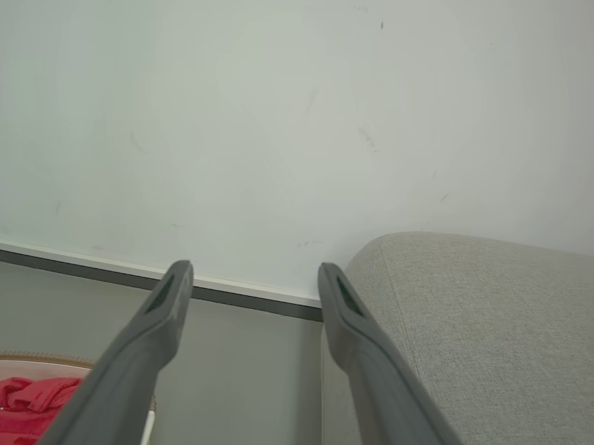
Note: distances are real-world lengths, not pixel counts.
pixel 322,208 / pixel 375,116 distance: 0.184 metres
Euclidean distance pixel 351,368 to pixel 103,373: 0.058 metres
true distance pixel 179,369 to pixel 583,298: 0.607 metres
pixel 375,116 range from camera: 0.558 metres
